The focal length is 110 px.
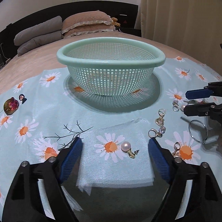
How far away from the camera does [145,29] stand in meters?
1.215

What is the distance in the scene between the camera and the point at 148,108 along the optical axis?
16.7cm

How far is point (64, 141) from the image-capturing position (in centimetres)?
12.1

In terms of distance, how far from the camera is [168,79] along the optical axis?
0.233m

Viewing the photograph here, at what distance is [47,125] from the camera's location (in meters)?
0.137

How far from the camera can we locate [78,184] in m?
0.087

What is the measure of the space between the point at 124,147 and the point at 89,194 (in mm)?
69

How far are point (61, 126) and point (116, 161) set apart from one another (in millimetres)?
88

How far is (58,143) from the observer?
0.117 meters

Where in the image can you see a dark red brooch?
(10, 106)

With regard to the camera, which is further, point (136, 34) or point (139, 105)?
point (136, 34)

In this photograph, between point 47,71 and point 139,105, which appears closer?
point 139,105

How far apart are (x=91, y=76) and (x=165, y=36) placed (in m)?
1.495

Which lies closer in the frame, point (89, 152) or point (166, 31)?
point (89, 152)

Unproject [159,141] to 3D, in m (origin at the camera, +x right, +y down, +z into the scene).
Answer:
(0.063, 0.041, 0.124)

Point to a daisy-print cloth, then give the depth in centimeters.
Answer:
[29, 106], 16.8 centimeters

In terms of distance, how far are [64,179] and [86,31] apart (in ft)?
4.741

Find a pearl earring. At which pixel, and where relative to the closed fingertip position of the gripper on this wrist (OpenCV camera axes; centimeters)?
(126, 146), offset (1.3, 0.8, -0.9)

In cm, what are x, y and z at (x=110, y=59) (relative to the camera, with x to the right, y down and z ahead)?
(-0.4, -15.0, 28.1)

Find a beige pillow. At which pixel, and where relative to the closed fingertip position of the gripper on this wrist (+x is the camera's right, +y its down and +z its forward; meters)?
(87, 22), offset (-0.301, -1.112, 0.791)

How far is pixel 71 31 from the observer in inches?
37.45

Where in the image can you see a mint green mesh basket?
(110,58)
